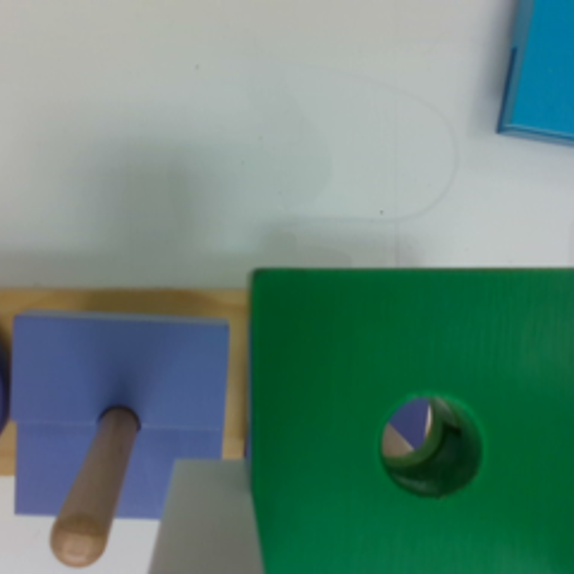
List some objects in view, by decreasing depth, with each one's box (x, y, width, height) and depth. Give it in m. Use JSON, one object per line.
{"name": "purple rectangular block", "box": [14, 423, 208, 96], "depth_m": 0.271}
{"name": "blue block", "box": [12, 311, 218, 208], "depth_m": 0.261}
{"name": "purple rectangular block", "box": [12, 311, 215, 117], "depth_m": 0.261}

